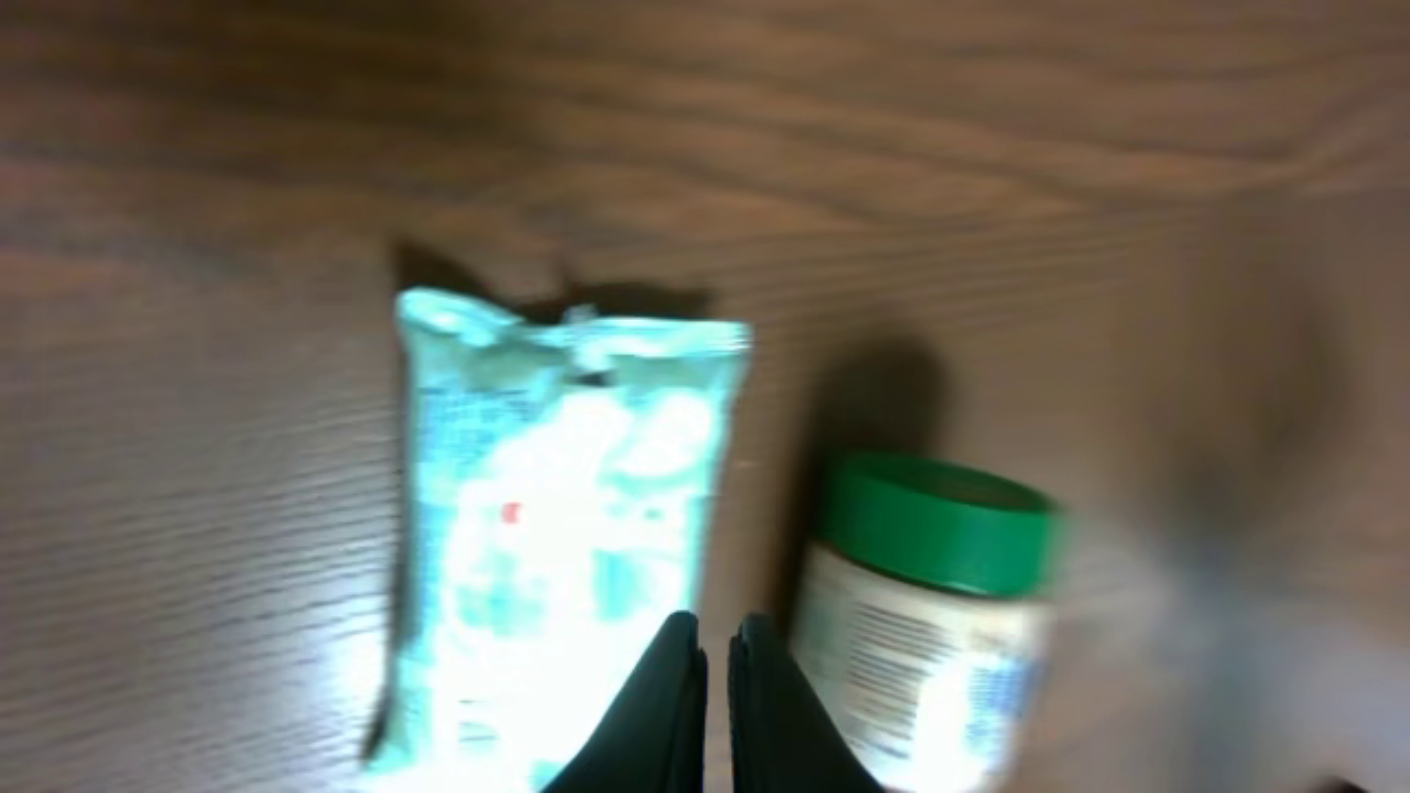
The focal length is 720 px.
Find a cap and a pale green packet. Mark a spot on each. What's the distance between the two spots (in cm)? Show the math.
Cap: at (941, 525), depth ~ 18.4 cm
Pale green packet: at (569, 415), depth ~ 16.7 cm
Difference across the image ~ 9.7 cm
Depth difference = 18.4 - 16.7 = 1.7 cm
Total distance = sqrt(difference across the image**2 + depth difference**2) = sqrt(9.7**2 + 1.7**2) = 9.8 cm
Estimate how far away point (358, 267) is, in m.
0.164
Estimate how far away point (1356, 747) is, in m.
0.472
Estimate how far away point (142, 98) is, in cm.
14.2
